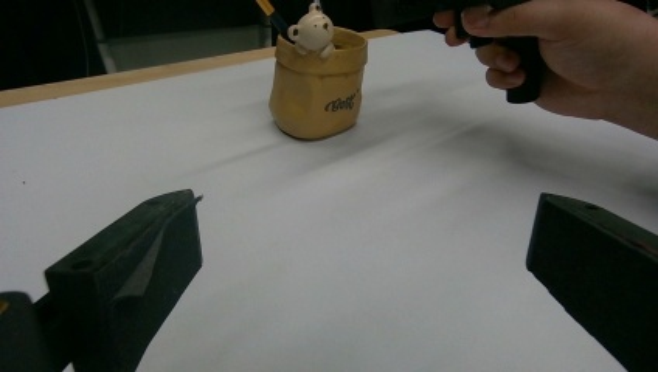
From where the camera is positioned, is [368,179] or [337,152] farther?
[337,152]

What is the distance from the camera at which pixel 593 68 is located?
0.767 ft

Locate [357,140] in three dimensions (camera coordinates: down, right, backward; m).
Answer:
(-0.044, 0.025, -0.306)

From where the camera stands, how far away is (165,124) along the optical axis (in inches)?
11.86

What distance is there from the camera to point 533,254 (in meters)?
0.089

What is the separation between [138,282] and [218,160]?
0.215 m

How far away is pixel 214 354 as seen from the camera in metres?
0.151

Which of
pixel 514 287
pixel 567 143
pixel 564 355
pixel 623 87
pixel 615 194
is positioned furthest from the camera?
pixel 567 143

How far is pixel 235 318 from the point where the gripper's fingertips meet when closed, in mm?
97

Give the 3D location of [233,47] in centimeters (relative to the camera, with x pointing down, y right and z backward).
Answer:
(-70.9, -48.7, -167.6)

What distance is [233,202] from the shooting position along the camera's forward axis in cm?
23.0

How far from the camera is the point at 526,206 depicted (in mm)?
251

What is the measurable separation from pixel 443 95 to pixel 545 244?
1.149ft

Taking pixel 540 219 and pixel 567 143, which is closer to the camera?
pixel 540 219

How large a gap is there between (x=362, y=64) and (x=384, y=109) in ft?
0.288

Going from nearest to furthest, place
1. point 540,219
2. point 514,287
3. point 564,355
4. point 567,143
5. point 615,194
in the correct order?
1. point 540,219
2. point 564,355
3. point 514,287
4. point 615,194
5. point 567,143

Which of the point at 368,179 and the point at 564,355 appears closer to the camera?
the point at 564,355

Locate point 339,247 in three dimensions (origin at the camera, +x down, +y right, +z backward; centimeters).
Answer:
(3.6, 0.5, -20.6)

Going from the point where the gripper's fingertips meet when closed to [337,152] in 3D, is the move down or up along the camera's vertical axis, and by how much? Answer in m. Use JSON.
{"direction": "up", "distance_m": 0.036}

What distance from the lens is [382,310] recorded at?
6.87 inches

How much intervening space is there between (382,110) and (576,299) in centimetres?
30.1

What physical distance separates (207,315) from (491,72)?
0.920ft

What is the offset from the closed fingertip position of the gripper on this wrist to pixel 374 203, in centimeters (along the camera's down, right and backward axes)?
(0.6, 2.2, -12.7)

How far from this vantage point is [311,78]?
0.857 feet

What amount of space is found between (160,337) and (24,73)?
1533 mm

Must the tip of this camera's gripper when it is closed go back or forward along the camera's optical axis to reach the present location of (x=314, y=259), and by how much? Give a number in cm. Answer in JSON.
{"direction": "forward", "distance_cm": 8.5}

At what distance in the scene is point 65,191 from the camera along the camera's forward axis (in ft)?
0.739
